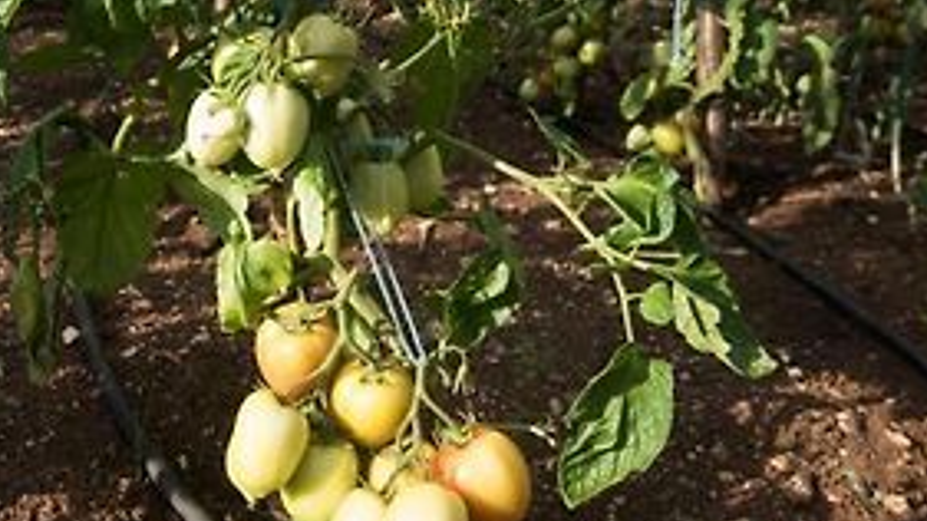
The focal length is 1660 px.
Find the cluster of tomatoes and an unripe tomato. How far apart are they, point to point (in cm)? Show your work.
Cluster of tomatoes: at (344, 337), depth ≈ 112.5 cm
Unripe tomato: at (265, 443), depth ≈ 111.9 cm
Difference across the image ≈ 8.8 cm
Depth difference = 112.5 - 111.9 = 0.6 cm
Total distance = √(difference across the image² + depth difference²) = √(8.8² + 0.6²) = 8.8 cm
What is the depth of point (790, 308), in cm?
207.7
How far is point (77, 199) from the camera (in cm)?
124.3
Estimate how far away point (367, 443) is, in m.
1.132
